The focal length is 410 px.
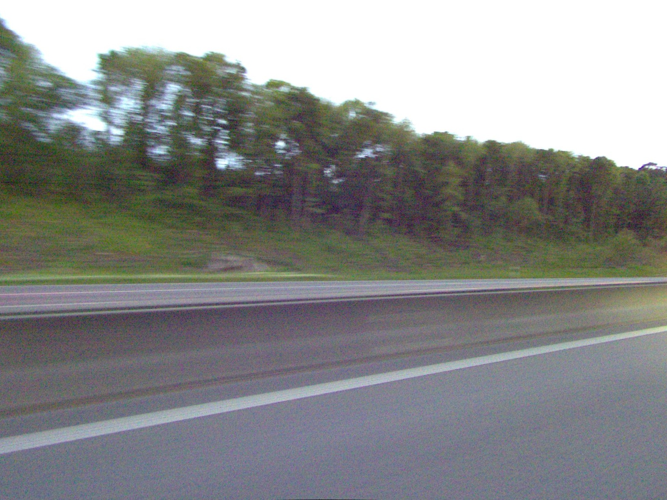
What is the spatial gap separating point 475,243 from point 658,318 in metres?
71.5

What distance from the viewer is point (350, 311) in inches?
222

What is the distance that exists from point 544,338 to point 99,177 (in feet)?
200

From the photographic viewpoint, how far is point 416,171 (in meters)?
76.4

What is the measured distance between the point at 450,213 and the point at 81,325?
78.2 metres

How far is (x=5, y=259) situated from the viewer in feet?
40.9

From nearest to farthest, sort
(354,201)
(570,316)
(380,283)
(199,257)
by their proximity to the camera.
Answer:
(570,316)
(380,283)
(199,257)
(354,201)

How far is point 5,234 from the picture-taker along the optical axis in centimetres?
1248

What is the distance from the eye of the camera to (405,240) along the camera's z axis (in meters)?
73.9

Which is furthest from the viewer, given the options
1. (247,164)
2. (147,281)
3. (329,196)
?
(329,196)

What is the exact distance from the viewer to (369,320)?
19.1ft

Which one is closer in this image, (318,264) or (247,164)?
(318,264)

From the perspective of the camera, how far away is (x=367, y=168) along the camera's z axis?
226 ft

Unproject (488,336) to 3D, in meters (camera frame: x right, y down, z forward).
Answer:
(2.61, 1.39, 6.94)

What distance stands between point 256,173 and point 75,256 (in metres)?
24.0

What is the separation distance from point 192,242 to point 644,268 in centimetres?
6123

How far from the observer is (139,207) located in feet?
169

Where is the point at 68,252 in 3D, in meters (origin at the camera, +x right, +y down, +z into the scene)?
(-24.11, 0.25, 37.08)

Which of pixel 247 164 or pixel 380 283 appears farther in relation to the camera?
pixel 247 164

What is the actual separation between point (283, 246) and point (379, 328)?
167 ft

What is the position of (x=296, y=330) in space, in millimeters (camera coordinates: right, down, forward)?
(-475, 982, 5186)

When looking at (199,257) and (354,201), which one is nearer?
(199,257)

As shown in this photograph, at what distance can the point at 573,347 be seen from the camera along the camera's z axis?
6705mm
